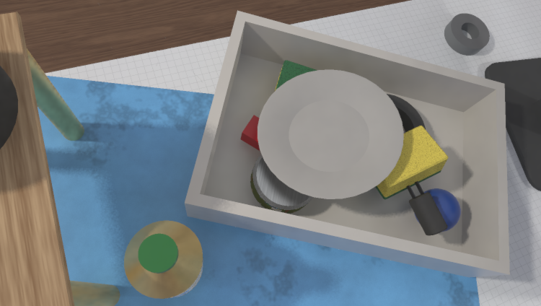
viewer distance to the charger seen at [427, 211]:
18.1 inches.
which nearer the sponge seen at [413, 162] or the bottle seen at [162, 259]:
The bottle.
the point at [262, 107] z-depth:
21.6 inches.
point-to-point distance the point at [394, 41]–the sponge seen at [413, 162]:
9.9 inches.
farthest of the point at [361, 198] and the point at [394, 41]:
The point at [394, 41].
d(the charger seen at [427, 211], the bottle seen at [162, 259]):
12.3 inches.
